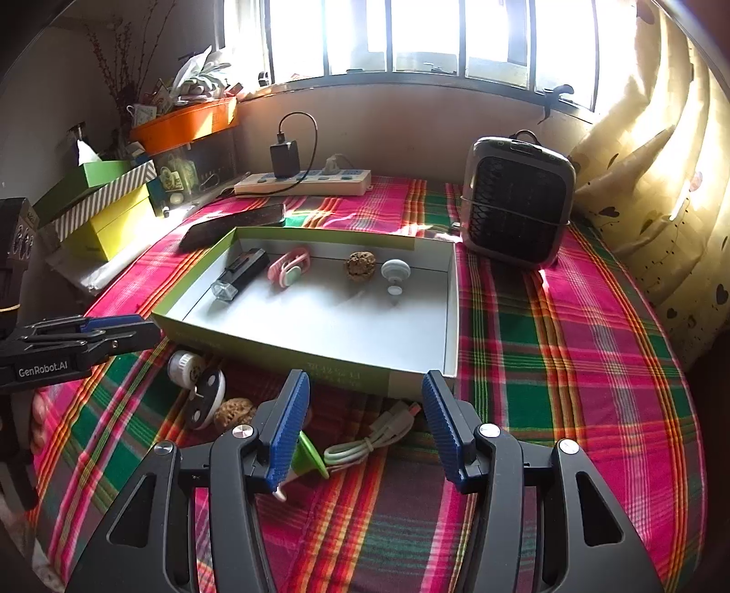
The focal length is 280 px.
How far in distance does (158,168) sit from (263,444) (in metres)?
0.72

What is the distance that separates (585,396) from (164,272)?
1.544 feet

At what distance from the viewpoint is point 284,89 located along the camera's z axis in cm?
47.6

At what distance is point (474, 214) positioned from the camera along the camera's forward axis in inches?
10.35

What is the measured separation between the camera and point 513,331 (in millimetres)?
212

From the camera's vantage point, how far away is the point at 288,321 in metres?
0.23

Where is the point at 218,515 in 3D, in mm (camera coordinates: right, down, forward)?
(-32, 46, 43)

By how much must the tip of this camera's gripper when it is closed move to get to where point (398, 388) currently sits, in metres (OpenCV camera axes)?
(0.020, 0.013, 0.032)

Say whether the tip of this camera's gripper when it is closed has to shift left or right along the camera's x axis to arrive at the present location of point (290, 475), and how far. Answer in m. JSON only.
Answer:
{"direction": "left", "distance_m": 0.038}

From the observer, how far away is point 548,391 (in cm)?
16.8

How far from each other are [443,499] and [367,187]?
446mm

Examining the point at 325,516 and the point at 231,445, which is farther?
the point at 325,516

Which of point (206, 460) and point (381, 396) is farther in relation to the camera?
point (381, 396)

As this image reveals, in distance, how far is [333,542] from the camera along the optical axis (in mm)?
109

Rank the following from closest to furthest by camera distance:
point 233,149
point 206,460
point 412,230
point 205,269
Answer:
point 206,460 < point 205,269 < point 412,230 < point 233,149

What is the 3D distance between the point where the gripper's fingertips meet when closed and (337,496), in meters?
0.07

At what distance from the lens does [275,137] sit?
0.55m

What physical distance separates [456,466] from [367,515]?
0.294 feet

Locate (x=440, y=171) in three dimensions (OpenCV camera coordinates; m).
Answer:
(0.155, -0.267, 0.499)

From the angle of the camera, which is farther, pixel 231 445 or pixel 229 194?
pixel 229 194

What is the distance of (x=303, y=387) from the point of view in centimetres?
10.9

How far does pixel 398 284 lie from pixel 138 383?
256mm

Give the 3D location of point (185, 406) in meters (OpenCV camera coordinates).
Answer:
(-0.131, 0.075, 0.169)

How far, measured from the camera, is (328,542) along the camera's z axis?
0.11 m

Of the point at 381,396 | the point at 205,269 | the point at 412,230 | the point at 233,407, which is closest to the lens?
the point at 233,407

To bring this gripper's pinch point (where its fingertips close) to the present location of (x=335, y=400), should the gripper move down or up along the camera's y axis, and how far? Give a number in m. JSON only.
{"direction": "down", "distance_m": 0.025}

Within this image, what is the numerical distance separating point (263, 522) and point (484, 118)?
2.022ft
